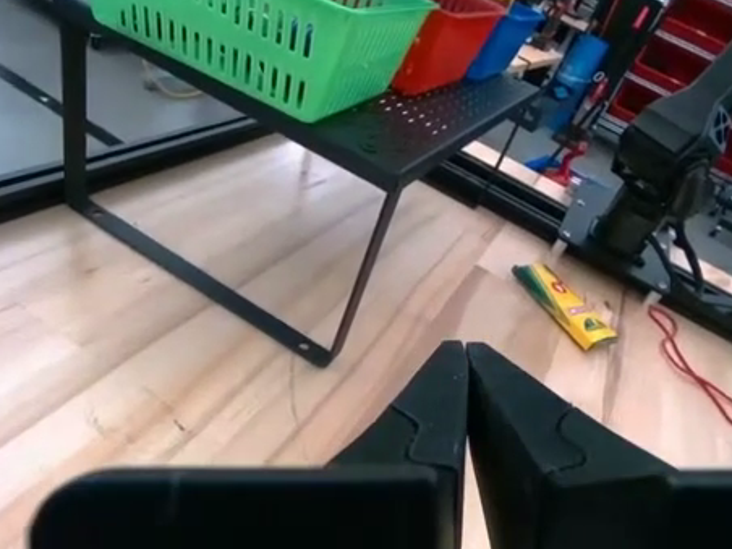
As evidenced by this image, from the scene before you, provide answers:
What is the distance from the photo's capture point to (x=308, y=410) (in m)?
0.29

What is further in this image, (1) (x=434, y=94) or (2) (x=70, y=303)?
(1) (x=434, y=94)

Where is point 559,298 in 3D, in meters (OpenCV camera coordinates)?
(0.168, 0.021, 0.438)

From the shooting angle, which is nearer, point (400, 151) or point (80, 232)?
point (400, 151)

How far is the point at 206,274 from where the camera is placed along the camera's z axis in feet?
1.17

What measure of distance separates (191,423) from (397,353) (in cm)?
13.6

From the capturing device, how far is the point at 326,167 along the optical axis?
527 millimetres

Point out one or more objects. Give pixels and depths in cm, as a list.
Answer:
- yellow crayon box (564,303): 43.4 cm

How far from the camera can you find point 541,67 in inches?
77.38

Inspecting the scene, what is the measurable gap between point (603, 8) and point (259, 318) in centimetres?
388.9

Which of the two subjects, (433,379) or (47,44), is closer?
(433,379)

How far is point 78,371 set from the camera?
27.5 centimetres

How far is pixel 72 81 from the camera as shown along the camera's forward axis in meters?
0.32

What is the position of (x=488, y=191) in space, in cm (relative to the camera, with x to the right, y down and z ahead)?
(13.4, -9.0, 56.0)

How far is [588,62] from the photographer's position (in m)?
3.27

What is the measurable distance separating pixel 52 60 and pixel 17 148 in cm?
77.6

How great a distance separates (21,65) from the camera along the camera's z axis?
224.2 centimetres

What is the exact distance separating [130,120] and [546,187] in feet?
6.41
